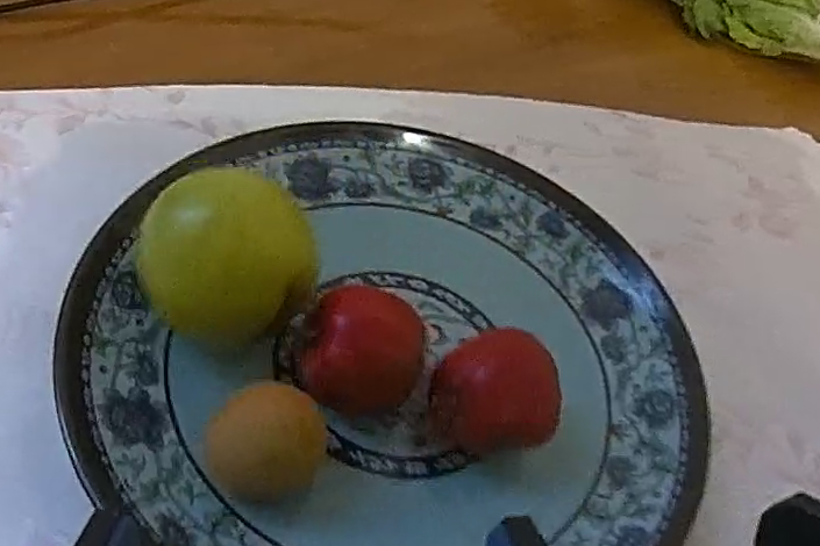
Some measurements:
Which is the shorter object by length in real life, the red fruit at column 496, row 395 or the large green apple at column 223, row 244?
=> red fruit
Toward the red fruit at column 496, row 395: must the large green apple shift left or right in the frame?
=> right
To get to the red fruit at column 496, row 395, does the large green apple need to travel up or down in the frame?
=> down
